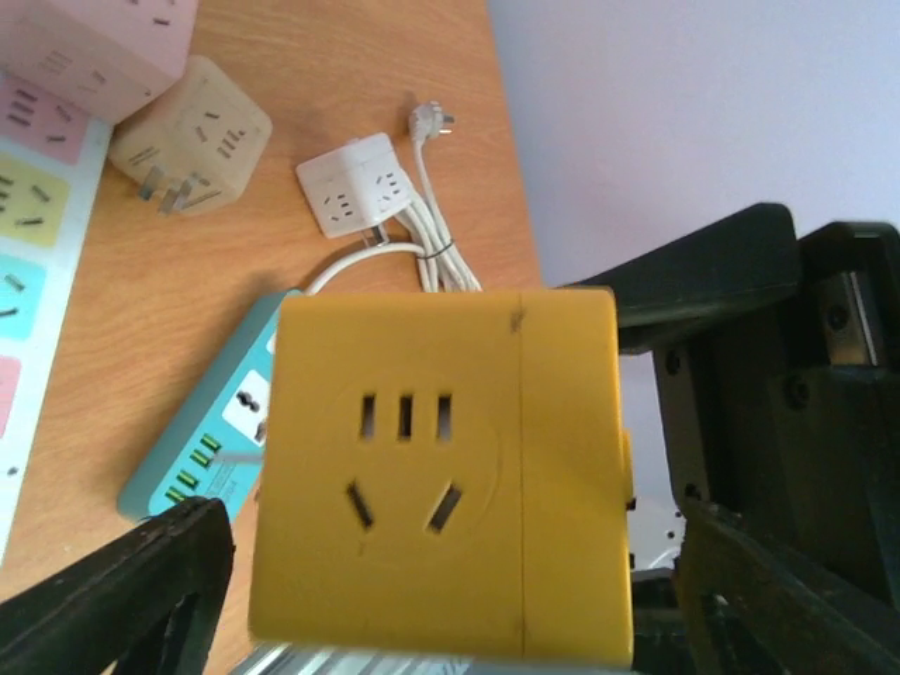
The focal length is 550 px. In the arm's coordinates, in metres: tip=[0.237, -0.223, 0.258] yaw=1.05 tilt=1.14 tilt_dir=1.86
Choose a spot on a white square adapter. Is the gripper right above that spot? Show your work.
White square adapter: pixel (357, 186)
Going straight down, the gripper lands at: (449, 528)
Gap right in the image ≈ 0.160 m (measured in the arm's xy plane; from this camera angle, the point appears left of the landing spot)
Gap up in the image ≈ 0.202 m
Image right, in the arm's axes = (cos(yaw), sin(yaw)) = (cos(1.05), sin(1.05)) = (0.498, 0.867)
Image up, in the arm's axes = (-sin(yaw), cos(yaw)) = (-0.867, 0.498)
Move = gap right · image right + gap up · image up = 0.160 · (0.498, 0.867) + 0.202 · (-0.867, 0.498) = (-0.095, 0.239) m
Goal = tip + move = (0.237, -0.223) + (-0.095, 0.239) = (0.142, 0.016) m
Distance to move = √((-0.095)² + 0.239²) = 0.257 m
Lined up (within 0.02 m)? 0.257 ≥ 0.02, so no
